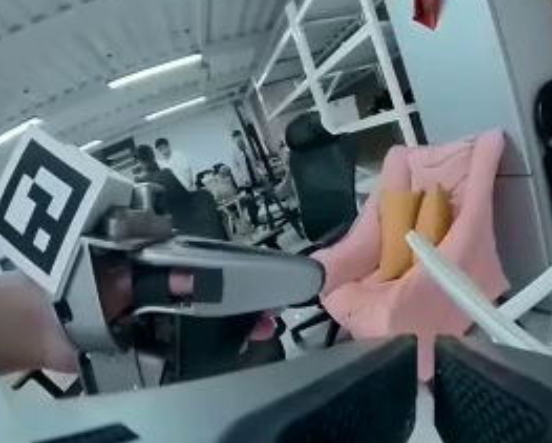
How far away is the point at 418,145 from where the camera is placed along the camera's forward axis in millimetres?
1304

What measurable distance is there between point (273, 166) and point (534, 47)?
393.1 cm

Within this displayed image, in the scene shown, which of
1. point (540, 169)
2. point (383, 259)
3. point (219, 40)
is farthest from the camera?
point (219, 40)

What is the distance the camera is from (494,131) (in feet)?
2.765

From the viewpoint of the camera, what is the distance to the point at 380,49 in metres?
1.219

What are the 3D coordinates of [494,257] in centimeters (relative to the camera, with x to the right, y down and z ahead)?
(70.8, 14.3, 88.9)

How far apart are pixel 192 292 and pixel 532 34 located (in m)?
1.259

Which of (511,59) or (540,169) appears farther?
(540,169)

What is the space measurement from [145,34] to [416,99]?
3754mm

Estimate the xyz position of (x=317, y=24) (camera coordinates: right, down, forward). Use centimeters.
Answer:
(20.8, -145.8, 215.2)

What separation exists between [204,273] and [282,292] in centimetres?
4.1

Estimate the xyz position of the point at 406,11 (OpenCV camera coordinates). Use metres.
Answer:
(0.446, -0.841, 1.027)

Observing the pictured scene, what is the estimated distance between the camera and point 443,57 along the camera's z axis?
3.110 ft

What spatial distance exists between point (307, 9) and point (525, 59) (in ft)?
4.918

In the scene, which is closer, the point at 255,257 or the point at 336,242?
the point at 255,257

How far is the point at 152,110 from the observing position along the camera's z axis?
525.3cm

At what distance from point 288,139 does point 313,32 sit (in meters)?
1.235

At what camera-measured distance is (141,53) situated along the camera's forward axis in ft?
13.820

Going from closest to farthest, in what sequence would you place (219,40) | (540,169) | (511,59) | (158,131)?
1. (511,59)
2. (540,169)
3. (219,40)
4. (158,131)

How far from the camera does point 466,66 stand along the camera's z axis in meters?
0.862

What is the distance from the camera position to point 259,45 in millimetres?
4688

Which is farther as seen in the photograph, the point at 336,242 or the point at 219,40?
the point at 219,40

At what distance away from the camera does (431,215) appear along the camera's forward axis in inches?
40.12
